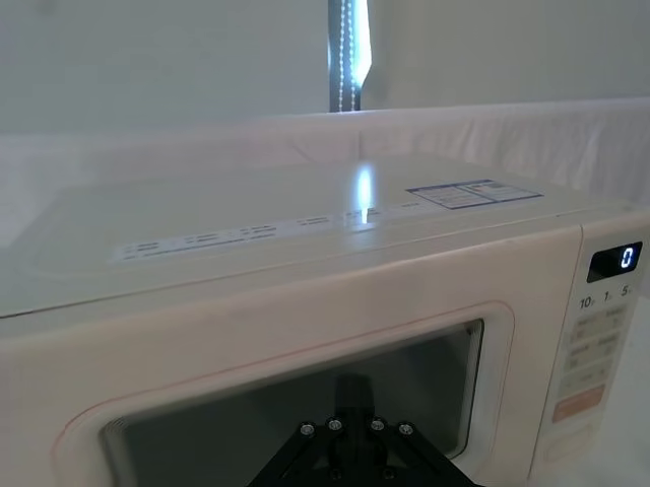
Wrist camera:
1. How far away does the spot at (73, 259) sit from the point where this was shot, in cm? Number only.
22.2
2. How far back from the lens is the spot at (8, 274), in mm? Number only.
204
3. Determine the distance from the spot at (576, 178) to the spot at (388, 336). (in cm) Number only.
74.5
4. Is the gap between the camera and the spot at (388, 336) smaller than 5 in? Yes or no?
no
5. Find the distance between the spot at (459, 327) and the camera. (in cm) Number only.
25.0
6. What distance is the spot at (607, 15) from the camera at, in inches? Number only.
36.9
